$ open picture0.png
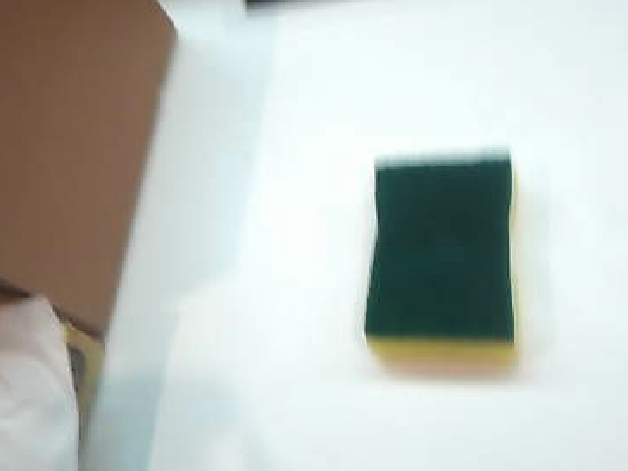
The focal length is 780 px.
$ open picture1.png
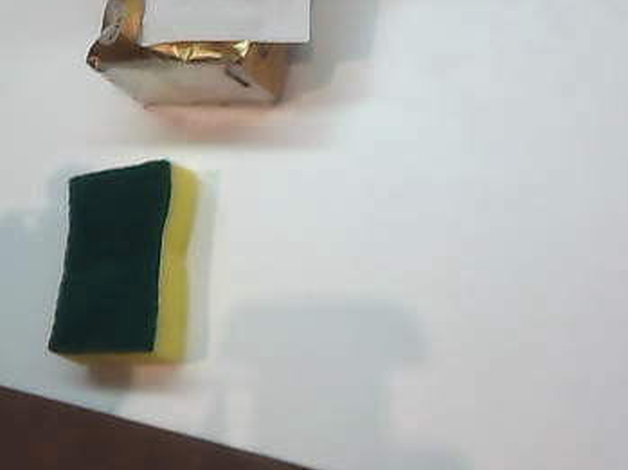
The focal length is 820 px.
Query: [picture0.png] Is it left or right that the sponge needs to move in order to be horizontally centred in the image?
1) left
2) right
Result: 1
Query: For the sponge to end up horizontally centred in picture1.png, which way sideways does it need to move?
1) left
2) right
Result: 2
